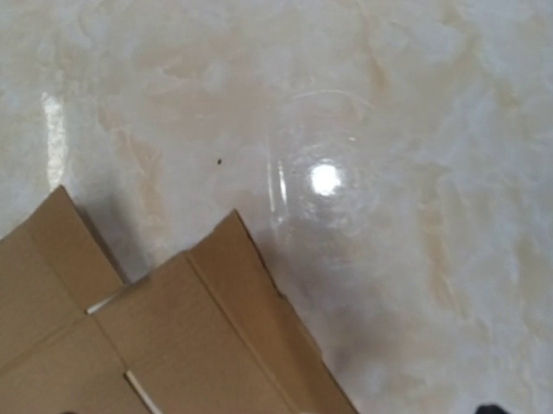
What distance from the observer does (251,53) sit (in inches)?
8.78

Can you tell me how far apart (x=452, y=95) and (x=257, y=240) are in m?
0.128

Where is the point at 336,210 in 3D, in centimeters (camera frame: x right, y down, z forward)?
(3.2, 0.1, 21.8)

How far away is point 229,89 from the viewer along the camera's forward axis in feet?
0.728

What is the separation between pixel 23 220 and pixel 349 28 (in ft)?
0.664

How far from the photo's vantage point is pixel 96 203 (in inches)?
8.59

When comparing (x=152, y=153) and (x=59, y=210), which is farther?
(x=152, y=153)

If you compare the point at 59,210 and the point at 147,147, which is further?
the point at 147,147

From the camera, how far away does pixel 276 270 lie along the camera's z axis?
0.709ft

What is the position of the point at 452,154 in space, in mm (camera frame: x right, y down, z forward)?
(94, -27, 220)

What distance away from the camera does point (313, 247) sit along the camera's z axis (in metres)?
0.217

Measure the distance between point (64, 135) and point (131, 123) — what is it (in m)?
0.038

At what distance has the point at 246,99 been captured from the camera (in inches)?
8.72

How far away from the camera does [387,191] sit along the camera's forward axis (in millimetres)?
219

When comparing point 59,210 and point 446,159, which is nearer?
point 59,210

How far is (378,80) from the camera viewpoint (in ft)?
0.729

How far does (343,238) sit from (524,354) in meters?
0.121

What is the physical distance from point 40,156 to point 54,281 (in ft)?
0.221

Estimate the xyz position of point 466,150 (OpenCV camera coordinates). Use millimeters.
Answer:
(102, -30, 220)

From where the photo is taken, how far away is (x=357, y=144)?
8.66 inches

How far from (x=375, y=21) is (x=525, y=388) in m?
0.218
